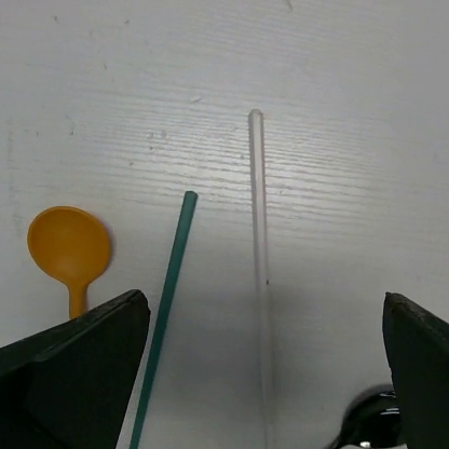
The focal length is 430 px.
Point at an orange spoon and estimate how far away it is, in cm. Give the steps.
Pixel: (69, 246)
Edges: (46, 272), (108, 234)
Size in the image = √((108 − 46)² + (272 − 234)²) = 73 px
Actual size ≈ 4.1 cm
Distance = focal length × actual size / size in the image = 430 × 4.1 / 73 = 24.2 cm
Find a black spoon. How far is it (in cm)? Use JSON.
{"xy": [371, 426], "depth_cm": 25.2}
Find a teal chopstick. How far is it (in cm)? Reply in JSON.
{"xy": [190, 198], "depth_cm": 23.8}
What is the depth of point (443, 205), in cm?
25.9
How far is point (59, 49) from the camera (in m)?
0.227
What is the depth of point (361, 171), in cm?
25.2
